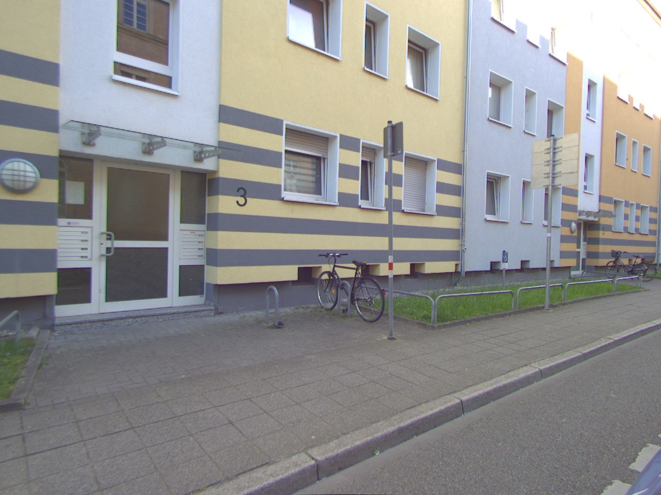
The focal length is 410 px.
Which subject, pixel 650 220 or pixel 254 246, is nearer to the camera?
pixel 254 246

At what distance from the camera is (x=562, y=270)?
1456 centimetres

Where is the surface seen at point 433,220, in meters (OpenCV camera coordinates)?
(2.58, -0.66, 10.09)

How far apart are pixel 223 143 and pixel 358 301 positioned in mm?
3311

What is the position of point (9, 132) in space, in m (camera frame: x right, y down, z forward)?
(-3.75, -1.30, 4.95)

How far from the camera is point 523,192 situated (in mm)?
13275

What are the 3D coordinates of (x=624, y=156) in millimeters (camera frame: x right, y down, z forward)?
(13054, -3895, 17615)

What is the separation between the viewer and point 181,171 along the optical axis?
659 centimetres

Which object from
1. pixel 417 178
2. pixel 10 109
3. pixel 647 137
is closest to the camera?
pixel 10 109

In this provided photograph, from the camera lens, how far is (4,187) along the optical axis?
4950 mm

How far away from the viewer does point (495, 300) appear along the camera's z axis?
317 inches

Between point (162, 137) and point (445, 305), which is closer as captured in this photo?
point (162, 137)

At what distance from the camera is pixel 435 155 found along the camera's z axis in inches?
394

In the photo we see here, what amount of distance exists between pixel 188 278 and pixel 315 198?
113 inches

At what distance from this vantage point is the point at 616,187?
661 inches

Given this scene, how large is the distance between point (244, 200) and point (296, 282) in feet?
6.26

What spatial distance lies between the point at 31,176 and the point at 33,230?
0.63 m

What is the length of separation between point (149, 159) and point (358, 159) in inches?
159

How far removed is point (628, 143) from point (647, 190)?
312 cm

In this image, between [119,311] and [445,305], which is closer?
[119,311]

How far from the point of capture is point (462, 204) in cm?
1079

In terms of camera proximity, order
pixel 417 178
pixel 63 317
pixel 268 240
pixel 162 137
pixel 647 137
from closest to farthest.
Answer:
1. pixel 63 317
2. pixel 162 137
3. pixel 268 240
4. pixel 417 178
5. pixel 647 137

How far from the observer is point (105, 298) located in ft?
19.7
